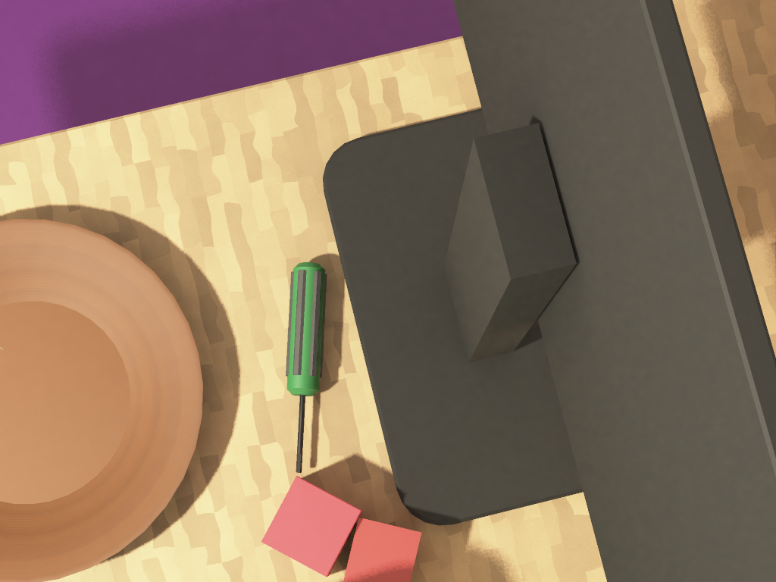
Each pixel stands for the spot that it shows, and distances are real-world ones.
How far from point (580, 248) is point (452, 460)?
28.6 cm

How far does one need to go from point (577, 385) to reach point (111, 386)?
0.300 meters

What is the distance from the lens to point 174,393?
2.652ft

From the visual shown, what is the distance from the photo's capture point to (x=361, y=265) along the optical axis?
32.55 inches

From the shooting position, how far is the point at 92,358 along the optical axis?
0.824 m

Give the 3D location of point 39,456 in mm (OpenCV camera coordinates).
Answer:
(-189, 90, 815)

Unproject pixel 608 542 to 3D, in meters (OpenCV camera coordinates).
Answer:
(0.096, 0.109, 0.652)

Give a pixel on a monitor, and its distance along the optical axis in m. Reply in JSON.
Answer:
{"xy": [599, 283], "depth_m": 0.525}

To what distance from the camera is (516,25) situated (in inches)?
22.32

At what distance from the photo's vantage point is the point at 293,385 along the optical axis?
2.654 feet

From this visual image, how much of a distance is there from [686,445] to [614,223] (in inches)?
2.93

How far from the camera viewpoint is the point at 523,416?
2.670 feet

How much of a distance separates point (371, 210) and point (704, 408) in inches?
17.14

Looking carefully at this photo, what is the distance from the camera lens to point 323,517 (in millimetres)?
777

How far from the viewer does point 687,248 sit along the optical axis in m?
0.390

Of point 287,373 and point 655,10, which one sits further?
point 287,373

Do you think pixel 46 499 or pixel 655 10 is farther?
pixel 46 499
